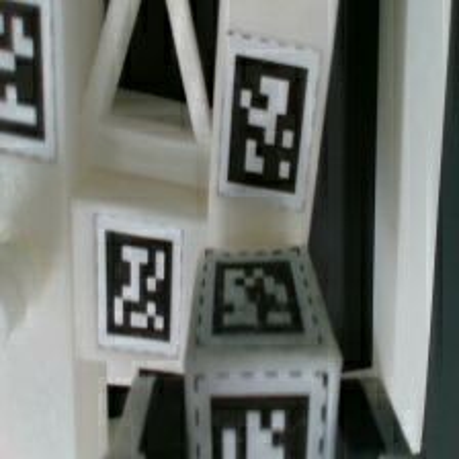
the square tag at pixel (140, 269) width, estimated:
2.6 cm
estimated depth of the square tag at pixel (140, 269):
10.3 cm
